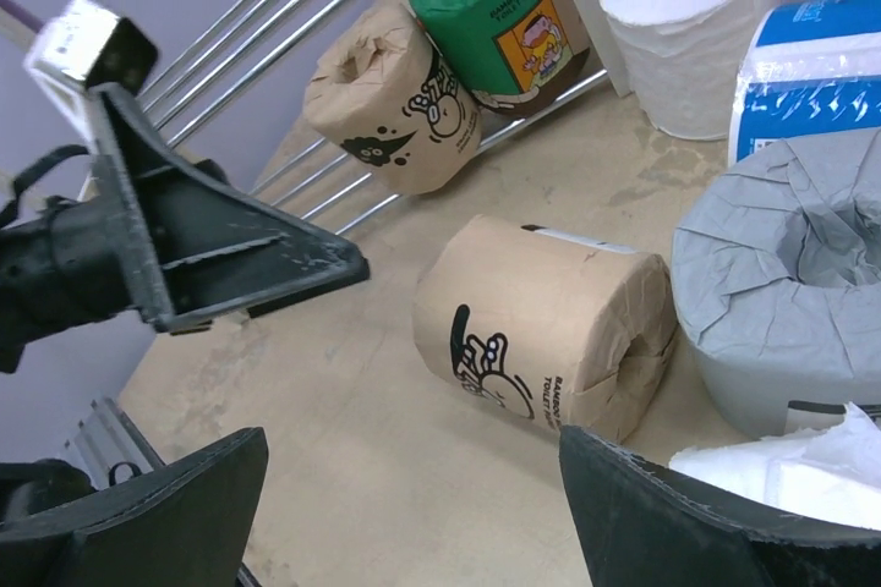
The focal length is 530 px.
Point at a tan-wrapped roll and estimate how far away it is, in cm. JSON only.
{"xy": [387, 103], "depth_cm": 38.6}
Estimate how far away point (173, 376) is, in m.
0.631
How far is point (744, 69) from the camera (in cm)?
23.8
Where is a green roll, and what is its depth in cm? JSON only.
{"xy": [513, 43], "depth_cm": 37.6}
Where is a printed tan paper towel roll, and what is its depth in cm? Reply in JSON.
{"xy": [546, 321], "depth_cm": 25.1}
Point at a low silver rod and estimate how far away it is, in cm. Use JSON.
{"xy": [600, 76], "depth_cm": 41.0}
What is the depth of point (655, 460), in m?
0.285
